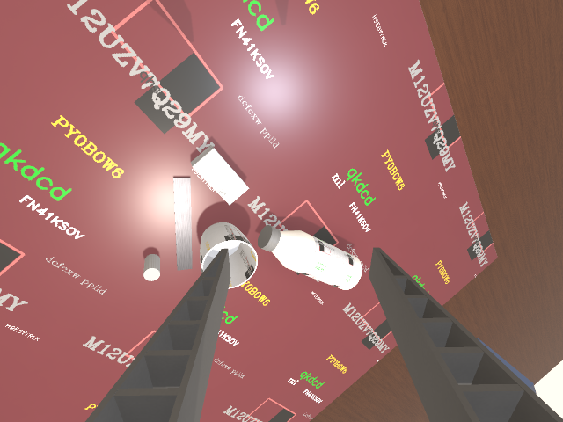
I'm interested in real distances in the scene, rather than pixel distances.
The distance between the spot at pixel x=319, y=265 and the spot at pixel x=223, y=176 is 16 cm.
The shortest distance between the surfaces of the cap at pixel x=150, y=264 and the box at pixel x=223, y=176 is 10 cm.
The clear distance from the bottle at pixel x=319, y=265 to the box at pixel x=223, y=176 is 5 cm.
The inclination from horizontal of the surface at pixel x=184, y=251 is 0 degrees.
